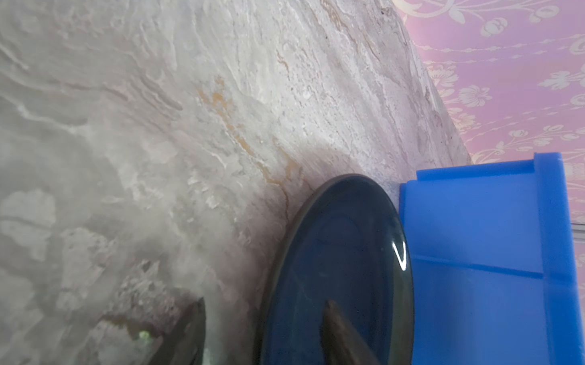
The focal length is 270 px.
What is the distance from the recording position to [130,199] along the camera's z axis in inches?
3.22

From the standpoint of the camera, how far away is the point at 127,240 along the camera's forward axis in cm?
8.1

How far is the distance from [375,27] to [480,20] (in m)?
0.17

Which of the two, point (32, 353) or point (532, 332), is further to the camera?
point (532, 332)

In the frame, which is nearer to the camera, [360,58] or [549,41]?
[360,58]

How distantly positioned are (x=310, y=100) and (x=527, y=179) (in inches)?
5.73

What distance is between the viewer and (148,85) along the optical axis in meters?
0.09

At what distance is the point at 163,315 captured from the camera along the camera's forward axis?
3.53 inches

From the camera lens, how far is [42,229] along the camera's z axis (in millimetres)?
65

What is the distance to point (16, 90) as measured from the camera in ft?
0.20

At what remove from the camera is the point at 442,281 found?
20.6cm

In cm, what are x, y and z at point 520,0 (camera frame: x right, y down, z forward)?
(22.9, -17.4, 28.7)

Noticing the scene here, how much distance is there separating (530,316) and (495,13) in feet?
0.94

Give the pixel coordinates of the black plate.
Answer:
(340, 249)

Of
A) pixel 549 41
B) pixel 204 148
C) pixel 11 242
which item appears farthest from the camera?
pixel 549 41

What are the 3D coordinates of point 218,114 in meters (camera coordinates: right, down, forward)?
(-0.031, -0.027, 0.108)

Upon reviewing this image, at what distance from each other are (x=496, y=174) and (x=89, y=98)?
0.773 feet

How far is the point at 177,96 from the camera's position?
0.09 meters
